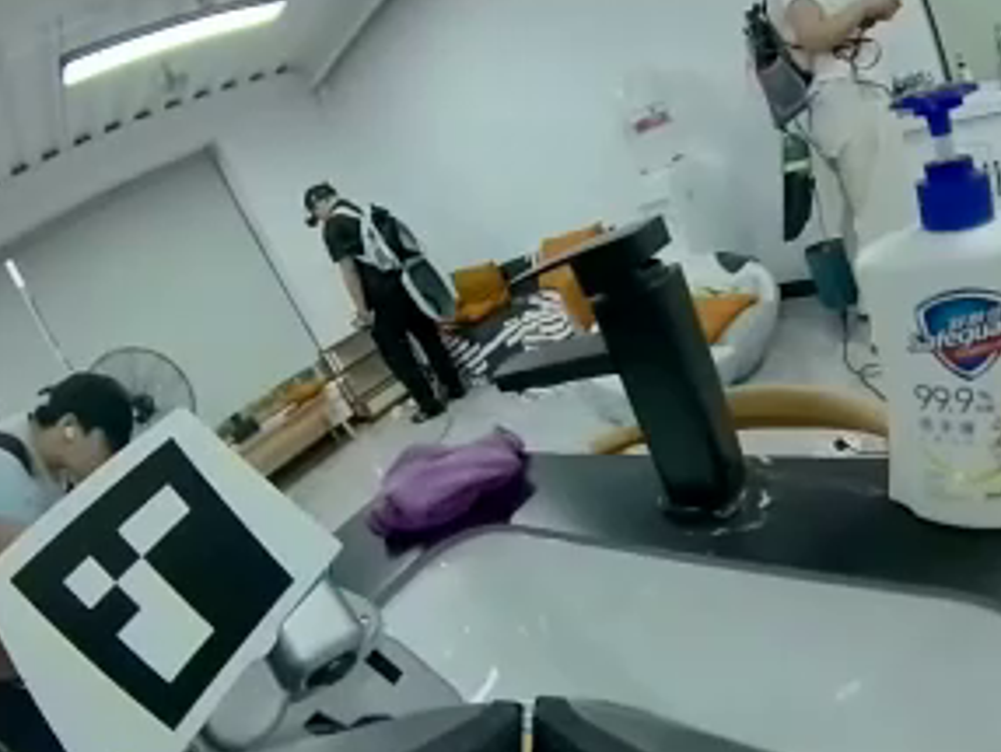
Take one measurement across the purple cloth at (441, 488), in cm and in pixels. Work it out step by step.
Physical size ≈ 14.9 cm
Edges: (371, 503), (522, 473)
Size in pixels = sqrt((522 - 371)^2 + (503 - 473)^2) = 154 px
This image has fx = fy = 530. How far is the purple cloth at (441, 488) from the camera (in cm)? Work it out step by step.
Distance = focal length * physical size / size in pixels = 530 * 14.9 / 154 = 51.3 cm
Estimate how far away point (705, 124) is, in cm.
238.0
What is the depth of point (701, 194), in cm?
247.9
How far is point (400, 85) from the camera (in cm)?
331.4
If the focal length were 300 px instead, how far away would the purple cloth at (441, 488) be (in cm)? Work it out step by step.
Distance = focal length * physical size / size in pixels = 300 * 14.9 / 154 = 29.0 cm
